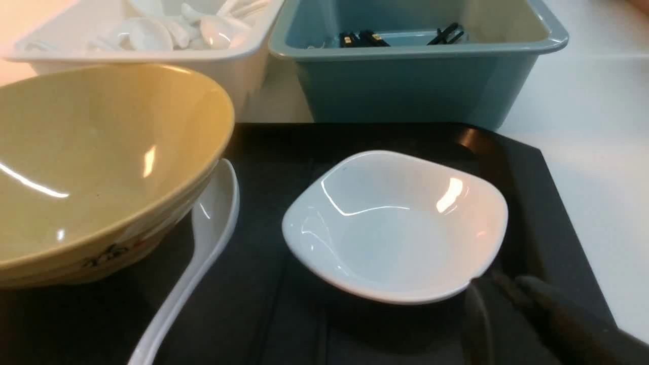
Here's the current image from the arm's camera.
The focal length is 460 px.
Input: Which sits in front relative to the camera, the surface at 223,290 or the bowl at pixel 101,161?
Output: It looks like the surface at 223,290 is nearer.
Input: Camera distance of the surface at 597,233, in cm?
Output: About 32.4 cm from the camera.
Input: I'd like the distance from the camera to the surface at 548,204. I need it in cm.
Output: That's 30.8 cm.
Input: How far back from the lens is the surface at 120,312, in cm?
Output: 29.1 cm, roughly.
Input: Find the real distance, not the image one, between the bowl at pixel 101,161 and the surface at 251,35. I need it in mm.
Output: ~161 mm
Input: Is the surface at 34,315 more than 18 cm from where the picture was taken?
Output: Yes
